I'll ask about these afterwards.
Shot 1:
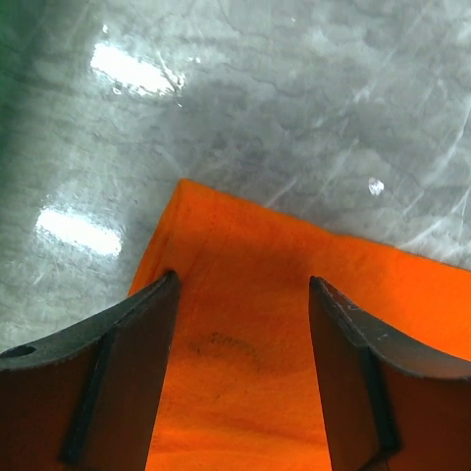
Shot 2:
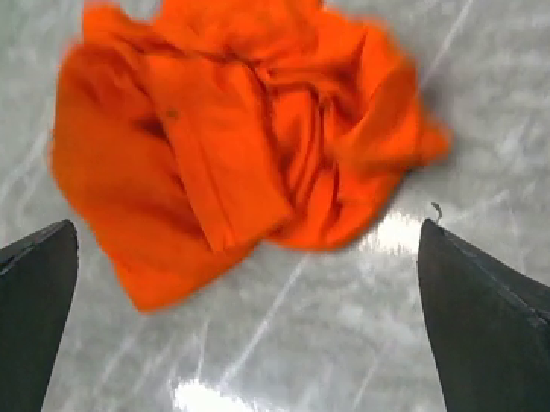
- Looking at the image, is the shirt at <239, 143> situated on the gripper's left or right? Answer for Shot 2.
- The shirt at <239, 143>? left.
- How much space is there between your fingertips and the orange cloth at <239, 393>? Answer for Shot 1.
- Estimated at 0.056m.
